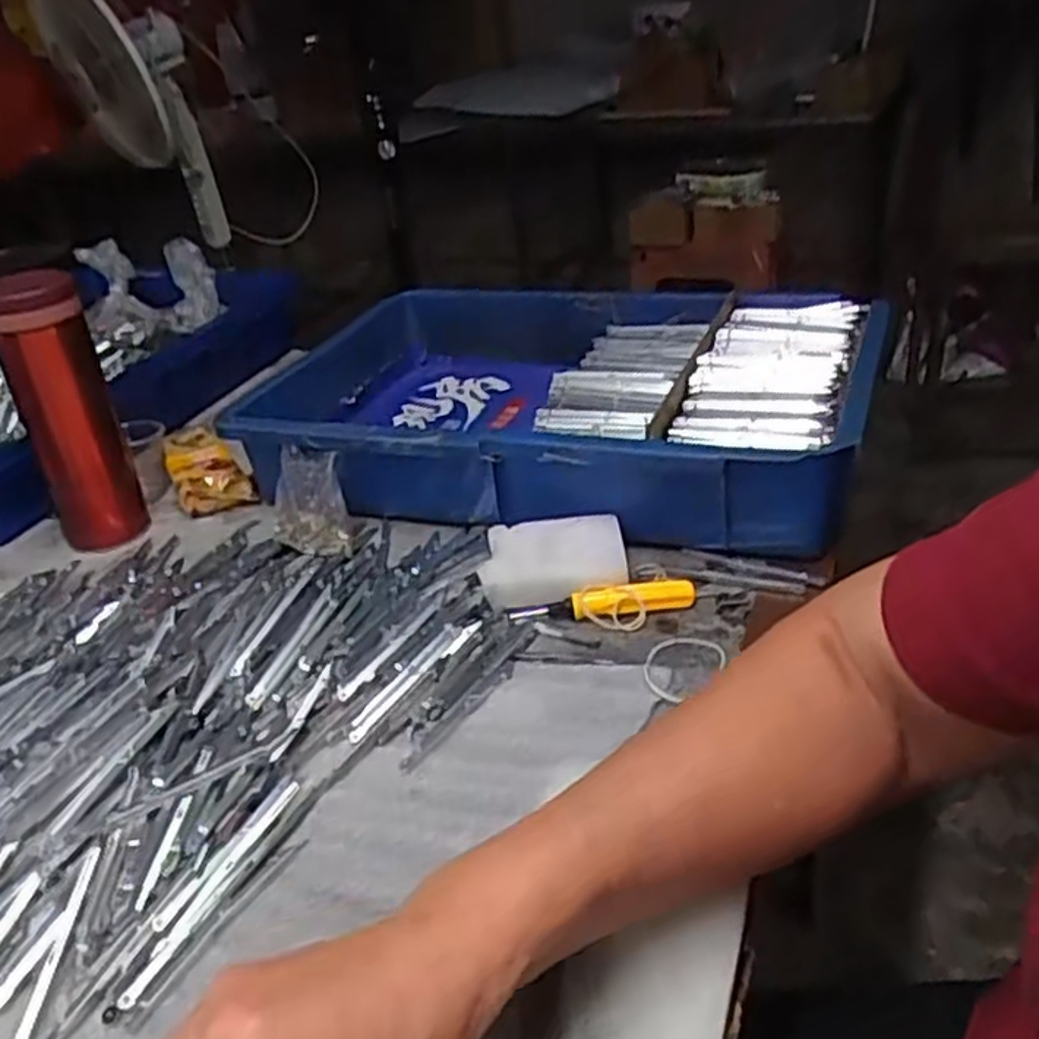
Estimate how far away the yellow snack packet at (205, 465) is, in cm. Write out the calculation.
Endpoints: (196, 425), (220, 512)
Physical size: about 7.0 cm
Size in pixels = sqrt((220 - 196)^2 + (512 - 425)^2) = 90 px
Focal length: about 950 px
Distance from the camera = focal length * physical size / size in pixels = 950 * 7.0 / 90 = 73.9 cm
